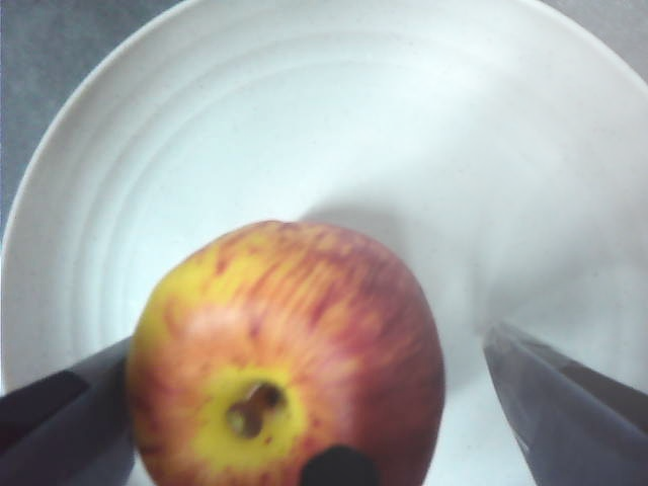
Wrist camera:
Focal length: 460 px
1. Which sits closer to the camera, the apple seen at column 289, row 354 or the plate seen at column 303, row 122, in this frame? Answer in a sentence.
Depth-wise, of the apple seen at column 289, row 354 and the plate seen at column 303, row 122, the nearer is the apple.
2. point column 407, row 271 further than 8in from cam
No
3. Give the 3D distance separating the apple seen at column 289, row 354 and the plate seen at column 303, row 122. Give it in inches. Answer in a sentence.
A string stretched from the apple seen at column 289, row 354 to the plate seen at column 303, row 122 would measure 3.3in.
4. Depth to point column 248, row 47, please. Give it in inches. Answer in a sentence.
From where the picture was taken, point column 248, row 47 is about 5.2in away.
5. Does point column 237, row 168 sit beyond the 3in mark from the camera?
Yes
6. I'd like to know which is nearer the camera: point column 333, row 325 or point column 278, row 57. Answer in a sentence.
In the comparison between point column 333, row 325 and point column 278, row 57, the closer to the camera is point column 333, row 325.
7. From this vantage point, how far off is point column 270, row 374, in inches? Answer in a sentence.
From the lens, point column 270, row 374 is about 3.2in away.
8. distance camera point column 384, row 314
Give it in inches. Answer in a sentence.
From the lens, point column 384, row 314 is about 3.3in away.
